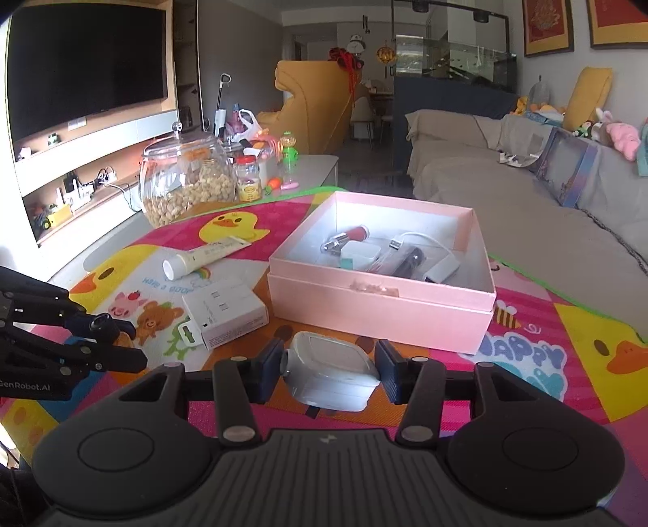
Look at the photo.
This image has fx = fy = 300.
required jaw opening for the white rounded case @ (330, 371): 3.9 centimeters
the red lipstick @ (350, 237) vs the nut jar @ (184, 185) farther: the nut jar
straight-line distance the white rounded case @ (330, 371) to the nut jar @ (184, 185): 72.6 centimeters
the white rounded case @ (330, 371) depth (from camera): 11.6 centimeters
